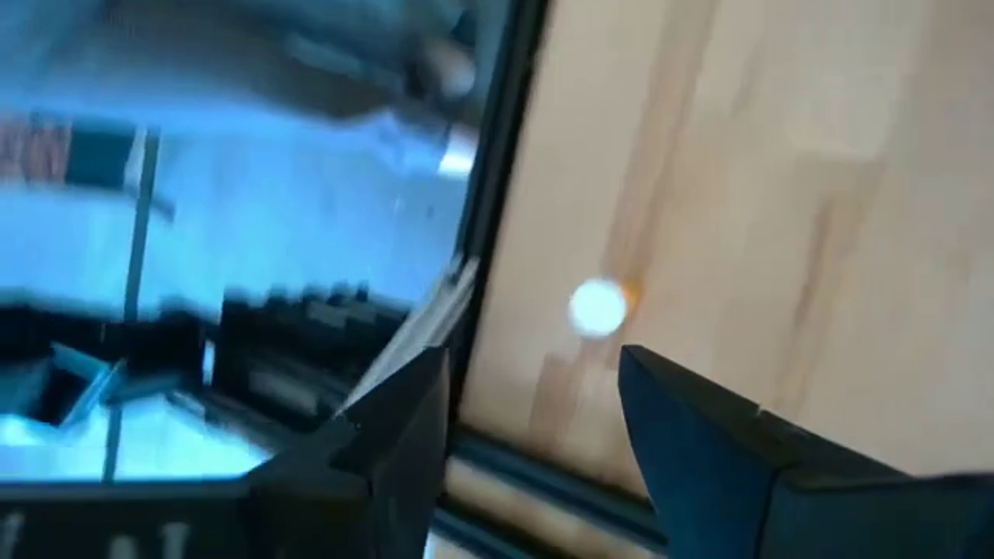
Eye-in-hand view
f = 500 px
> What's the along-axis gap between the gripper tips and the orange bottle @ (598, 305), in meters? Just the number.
0.128
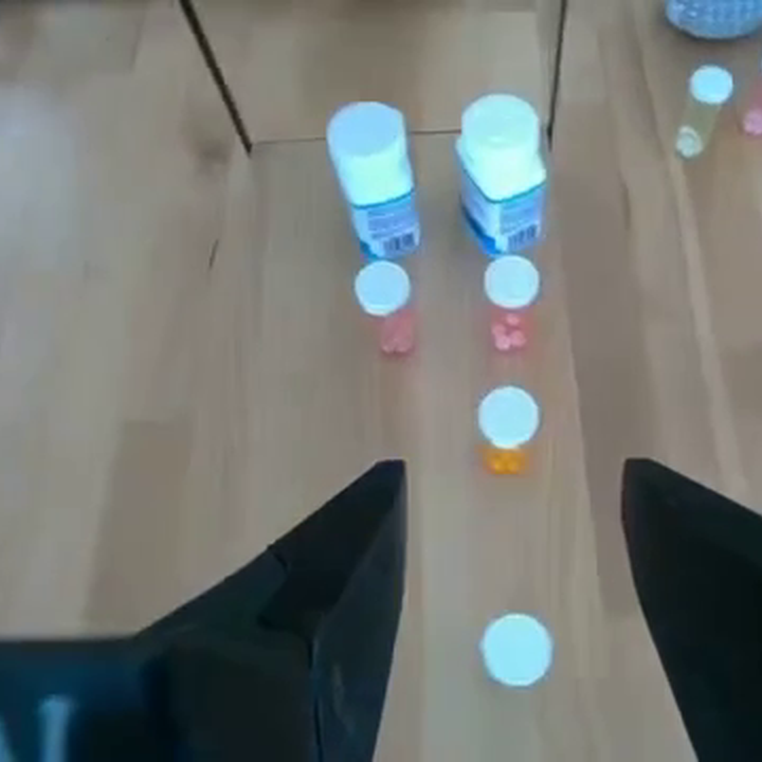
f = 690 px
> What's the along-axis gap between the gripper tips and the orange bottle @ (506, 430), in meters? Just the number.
0.181
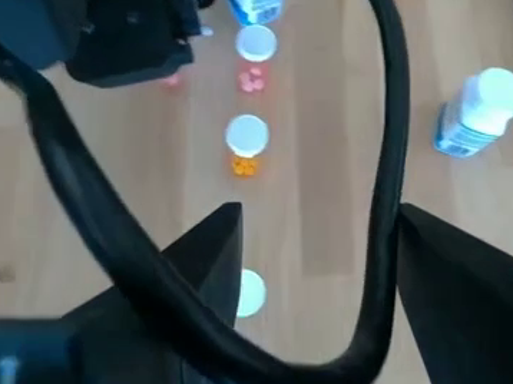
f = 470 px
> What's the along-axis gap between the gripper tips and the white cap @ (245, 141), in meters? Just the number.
0.185
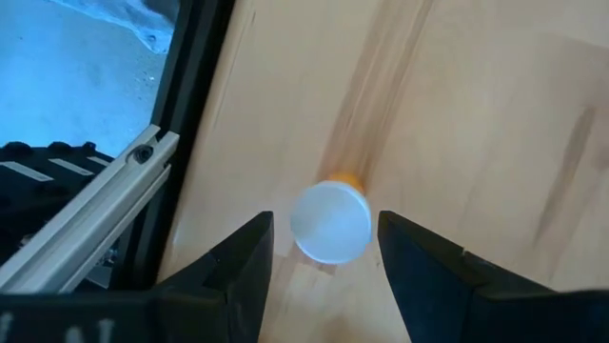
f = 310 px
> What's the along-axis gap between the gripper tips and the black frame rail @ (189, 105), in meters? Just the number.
0.072
